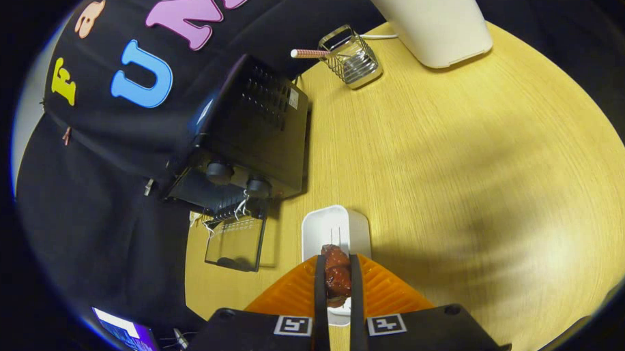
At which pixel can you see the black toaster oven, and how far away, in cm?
[250, 131], 30.2 cm

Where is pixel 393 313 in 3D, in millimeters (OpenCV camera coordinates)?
(31, 65, 69)

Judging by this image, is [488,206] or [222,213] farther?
[222,213]

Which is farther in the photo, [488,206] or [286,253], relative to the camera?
[286,253]

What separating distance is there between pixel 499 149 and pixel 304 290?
9.17 inches

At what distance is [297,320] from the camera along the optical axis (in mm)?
65

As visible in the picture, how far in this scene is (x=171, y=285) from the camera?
82.8 cm

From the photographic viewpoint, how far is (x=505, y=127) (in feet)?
0.561

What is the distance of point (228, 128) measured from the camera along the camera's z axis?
0.902ft

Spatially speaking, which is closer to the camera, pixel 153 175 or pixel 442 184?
pixel 442 184

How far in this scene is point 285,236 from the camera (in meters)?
0.355

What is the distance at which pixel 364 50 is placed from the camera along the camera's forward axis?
1.053 ft

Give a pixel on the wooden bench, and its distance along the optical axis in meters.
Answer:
(472, 152), 0.196 meters

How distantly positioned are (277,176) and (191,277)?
2.117ft

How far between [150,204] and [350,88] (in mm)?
1114

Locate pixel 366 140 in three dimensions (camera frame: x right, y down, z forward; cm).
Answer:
(7.9, -6.0, 31.8)

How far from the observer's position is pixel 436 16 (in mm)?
157

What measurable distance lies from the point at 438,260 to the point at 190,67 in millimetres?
891

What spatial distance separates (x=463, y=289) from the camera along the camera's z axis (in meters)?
0.146

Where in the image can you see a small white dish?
(335, 230)
